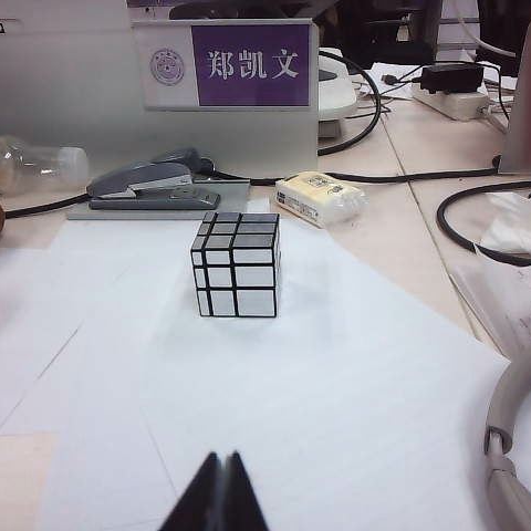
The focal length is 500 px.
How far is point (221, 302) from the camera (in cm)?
36.0
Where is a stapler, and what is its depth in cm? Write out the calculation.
Pixel: (142, 185)
Endpoints: (87, 185), (196, 185)
Size in pixels = 196 − 87 = 109 px
Actual size ≈ 11.0 cm
Distance from the camera = focal length × actual size / size in pixels = 500 × 11.0 / 109 = 50.5 cm
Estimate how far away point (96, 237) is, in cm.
48.2
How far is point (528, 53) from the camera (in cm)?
51.5
